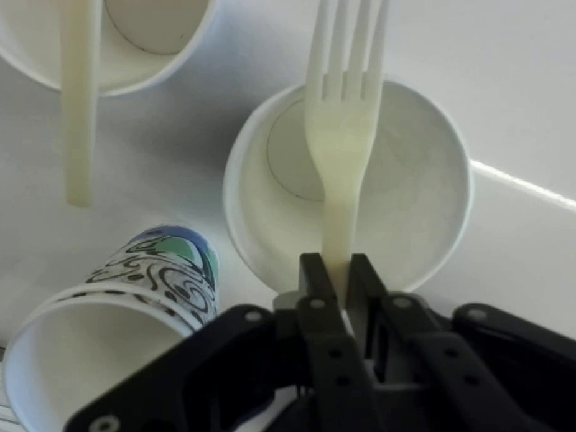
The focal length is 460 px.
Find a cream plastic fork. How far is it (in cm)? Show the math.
Position in the image: (341, 94)
Edge pixels: (309, 148), (370, 154)
Span in the image = sqrt((370 - 309)**2 + (154 - 148)**2) = 61 px
Actual span ~ 2.0 cm
Depth = focal length * actual span / span in the image = 460 * 2.0 / 61 = 15.1 cm
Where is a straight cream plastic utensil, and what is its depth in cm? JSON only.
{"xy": [75, 114], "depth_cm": 14.8}
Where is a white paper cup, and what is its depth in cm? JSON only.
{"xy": [415, 204], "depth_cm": 17.4}
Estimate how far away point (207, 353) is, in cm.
10.4
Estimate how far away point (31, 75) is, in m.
0.147
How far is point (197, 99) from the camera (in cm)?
26.3
